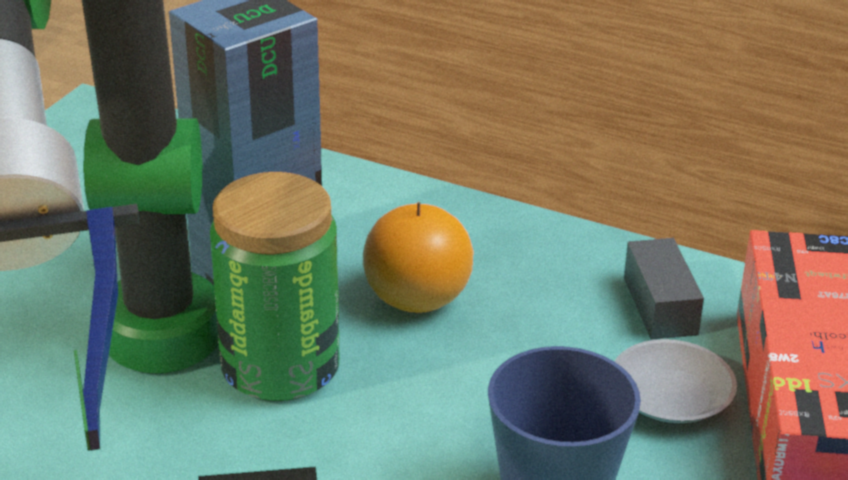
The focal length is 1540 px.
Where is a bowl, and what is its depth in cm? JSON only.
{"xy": [679, 380], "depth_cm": 98.2}
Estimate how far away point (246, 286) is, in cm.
91.1
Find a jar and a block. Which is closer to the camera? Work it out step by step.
Jar: pixel (276, 285), depth ≈ 90.7 cm
Block: pixel (663, 288), depth ≈ 101.7 cm
Compare the depths: 90.7 < 101.7
Closer: jar
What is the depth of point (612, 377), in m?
0.873
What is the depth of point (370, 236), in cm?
102.3
